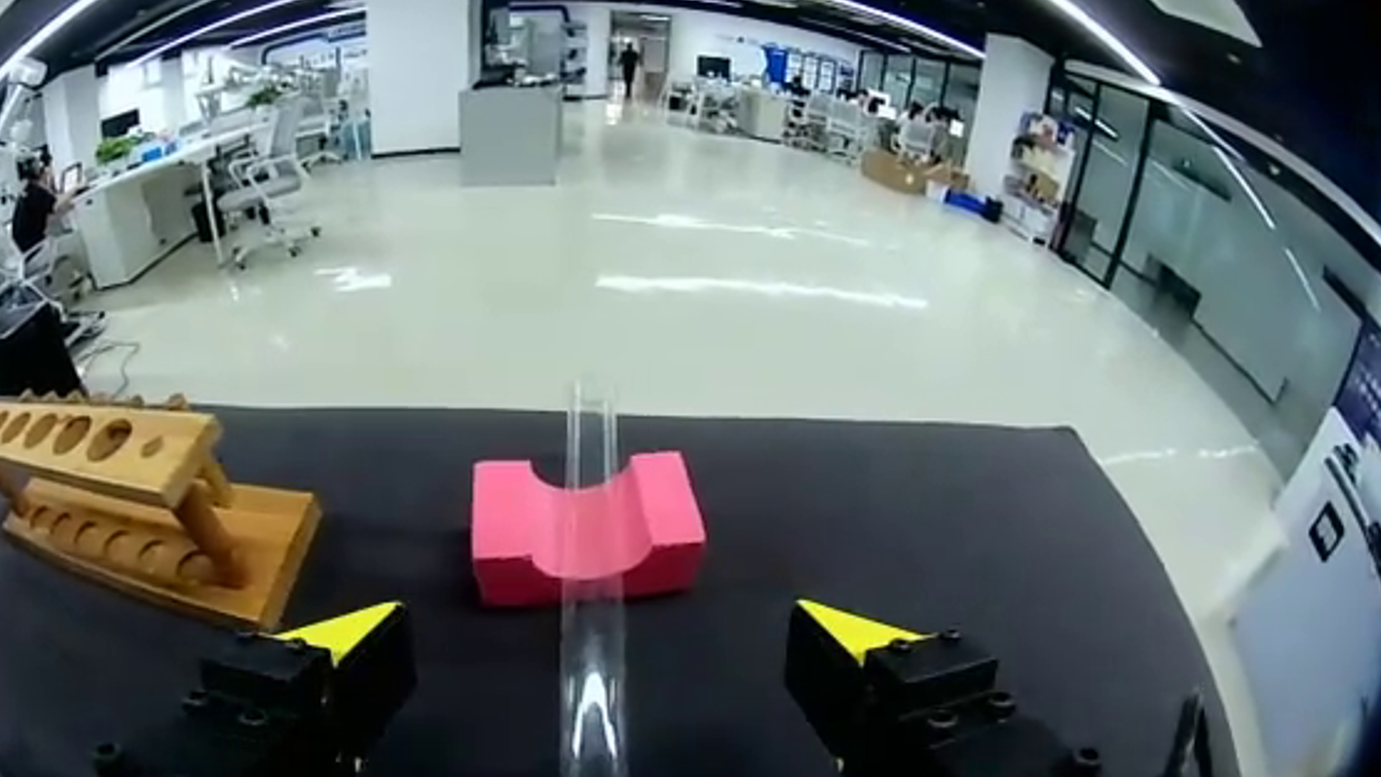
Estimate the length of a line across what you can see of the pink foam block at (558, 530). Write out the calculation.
Physical size ≈ 7.9 cm
Opposite edges: (473, 535), (702, 523)
Size in the image = √((702 − 473)² + (535 − 523)²) = 229 px
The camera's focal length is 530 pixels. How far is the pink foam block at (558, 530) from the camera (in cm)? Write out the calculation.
Depth = focal length × physical size ÷ size in the image = 530 × 7.9 ÷ 229 = 18.3 cm
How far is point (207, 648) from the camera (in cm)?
14.9
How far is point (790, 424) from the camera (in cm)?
28.9
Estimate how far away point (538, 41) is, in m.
4.769
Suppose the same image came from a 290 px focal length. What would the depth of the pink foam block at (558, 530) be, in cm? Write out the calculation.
Depth = focal length × physical size ÷ size in the image = 290 × 7.9 ÷ 229 = 10.0 cm
